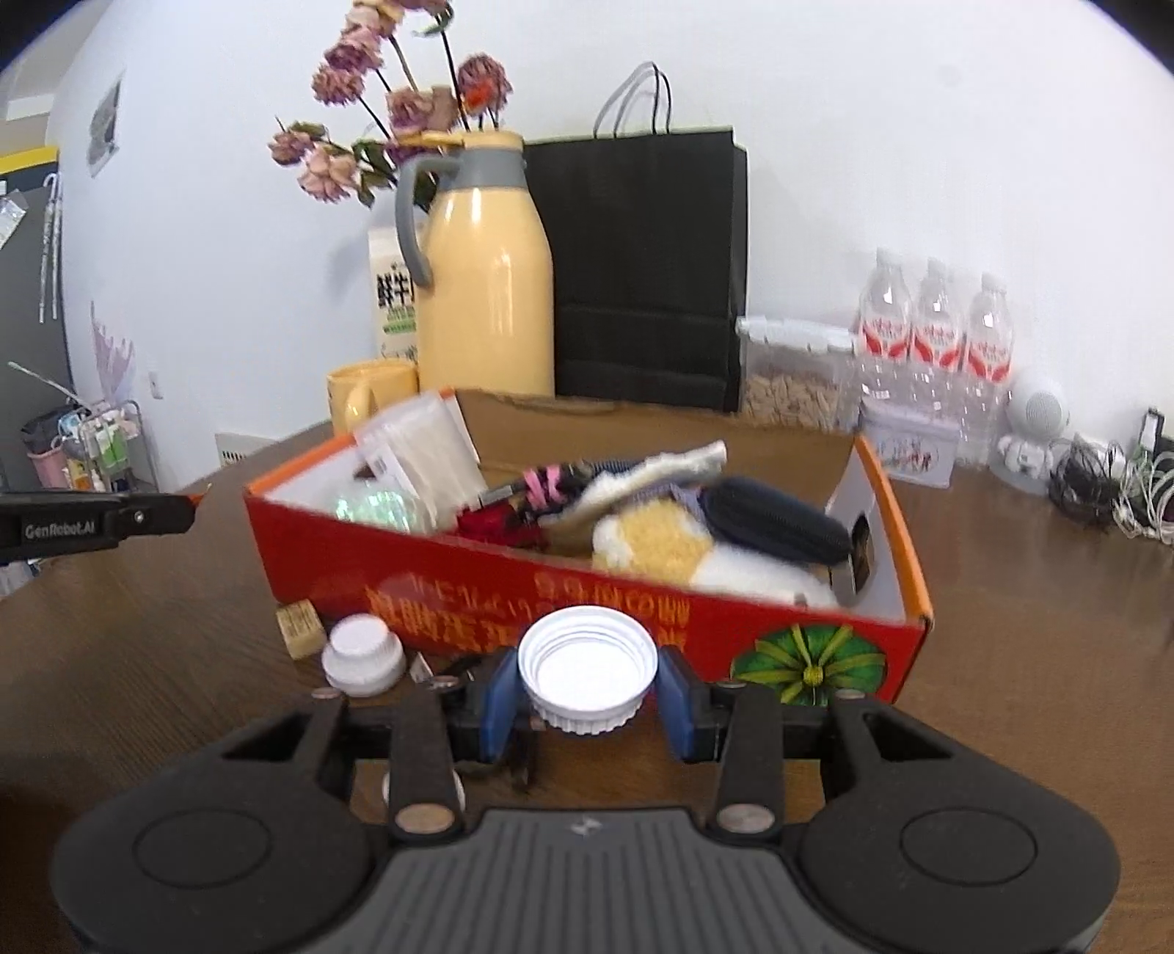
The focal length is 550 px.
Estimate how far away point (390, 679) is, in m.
0.234
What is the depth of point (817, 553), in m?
0.228
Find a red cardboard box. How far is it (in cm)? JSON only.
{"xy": [558, 588], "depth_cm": 20.4}
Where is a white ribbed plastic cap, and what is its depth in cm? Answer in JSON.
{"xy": [588, 668], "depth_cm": 14.2}
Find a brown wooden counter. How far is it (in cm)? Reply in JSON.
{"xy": [1028, 624], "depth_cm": 26.7}
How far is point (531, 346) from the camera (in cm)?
50.2
